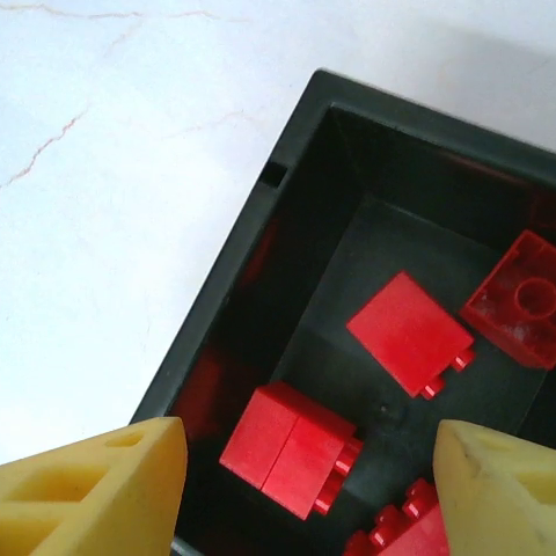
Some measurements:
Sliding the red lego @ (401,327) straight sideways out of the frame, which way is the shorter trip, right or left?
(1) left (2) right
(2)

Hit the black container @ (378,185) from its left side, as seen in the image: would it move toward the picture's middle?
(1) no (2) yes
(1)

